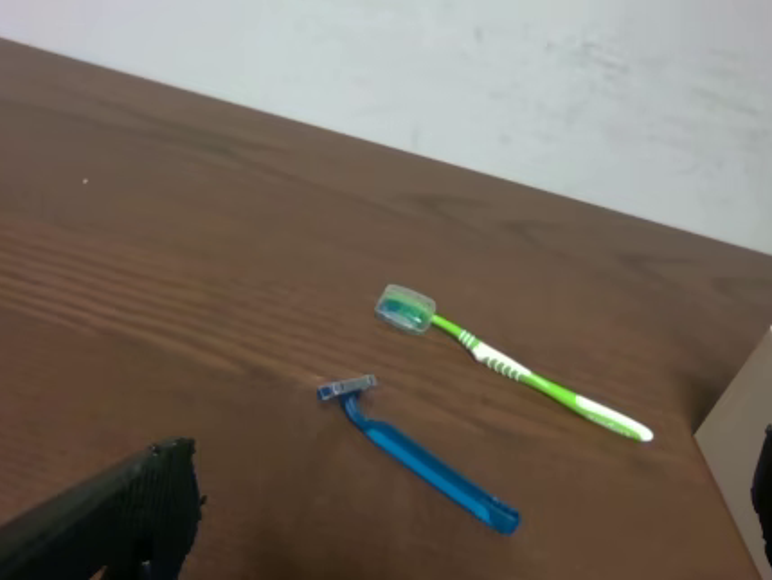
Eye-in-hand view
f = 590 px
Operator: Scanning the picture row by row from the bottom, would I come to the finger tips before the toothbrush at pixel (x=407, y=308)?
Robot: Yes
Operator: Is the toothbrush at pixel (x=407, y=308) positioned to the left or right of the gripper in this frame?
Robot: Left
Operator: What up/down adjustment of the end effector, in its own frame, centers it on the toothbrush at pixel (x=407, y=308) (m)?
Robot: Down 0.123 m
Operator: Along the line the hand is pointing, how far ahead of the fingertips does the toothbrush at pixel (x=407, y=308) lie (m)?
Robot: ~0.252 m
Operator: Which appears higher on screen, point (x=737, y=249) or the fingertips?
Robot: Point (x=737, y=249)
